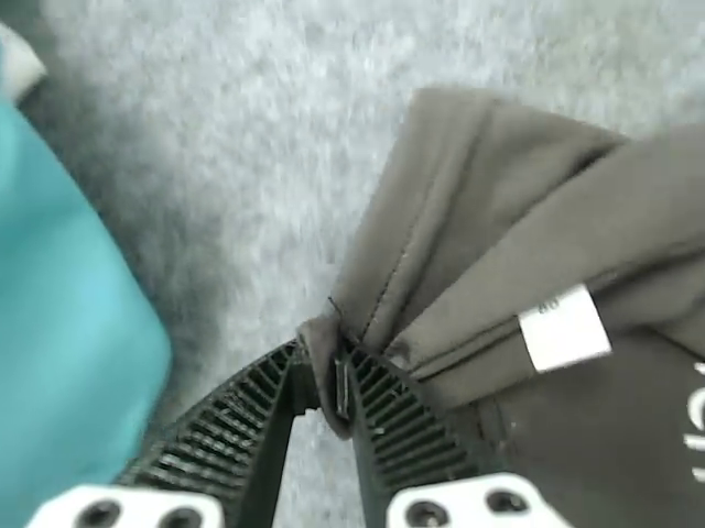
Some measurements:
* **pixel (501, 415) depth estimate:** 130 mm.
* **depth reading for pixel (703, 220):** 120 mm.
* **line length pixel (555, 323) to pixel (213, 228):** 93 mm.
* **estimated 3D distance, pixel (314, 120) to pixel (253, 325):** 59 mm.
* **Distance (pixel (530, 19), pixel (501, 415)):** 106 mm.
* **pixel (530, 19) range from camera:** 137 mm.
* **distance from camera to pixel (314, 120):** 137 mm.
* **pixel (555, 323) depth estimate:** 127 mm.
